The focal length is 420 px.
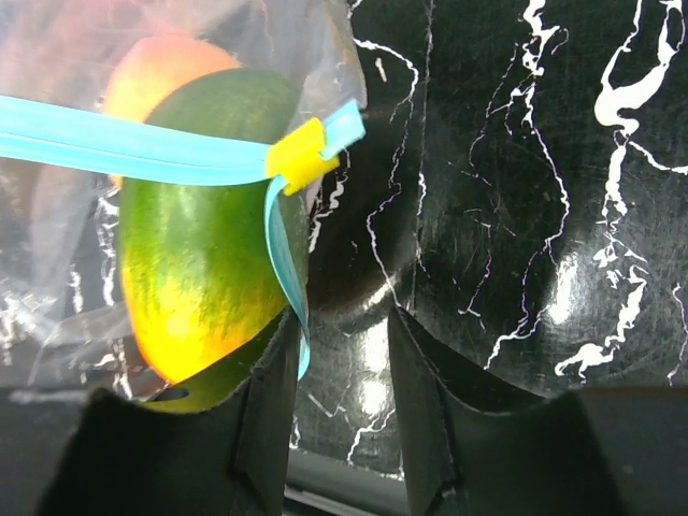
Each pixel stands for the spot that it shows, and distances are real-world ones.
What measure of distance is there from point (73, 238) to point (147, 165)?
22.6 centimetres

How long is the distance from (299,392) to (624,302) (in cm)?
16.1

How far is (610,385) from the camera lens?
170 millimetres

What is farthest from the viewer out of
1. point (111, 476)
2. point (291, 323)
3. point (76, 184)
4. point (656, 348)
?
point (76, 184)

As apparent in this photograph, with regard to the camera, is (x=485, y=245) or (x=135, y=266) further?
(x=485, y=245)

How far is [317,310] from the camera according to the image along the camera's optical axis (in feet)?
0.72

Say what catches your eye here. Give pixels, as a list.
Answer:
- zipper (129, 145)

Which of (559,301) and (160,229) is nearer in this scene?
(160,229)

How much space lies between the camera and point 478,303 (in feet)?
0.62

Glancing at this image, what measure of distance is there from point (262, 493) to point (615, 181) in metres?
0.16

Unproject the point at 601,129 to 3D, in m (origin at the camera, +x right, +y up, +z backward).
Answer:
(0.098, 0.052, -0.162)

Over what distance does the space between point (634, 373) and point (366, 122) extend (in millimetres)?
157

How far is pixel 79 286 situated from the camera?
0.29 m

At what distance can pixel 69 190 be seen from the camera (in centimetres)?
28.8

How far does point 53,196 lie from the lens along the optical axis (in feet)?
0.97

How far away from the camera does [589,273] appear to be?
0.17 m

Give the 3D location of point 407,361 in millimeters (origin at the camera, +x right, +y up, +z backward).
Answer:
(15, -24, -104)

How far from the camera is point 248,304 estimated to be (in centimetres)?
13.8
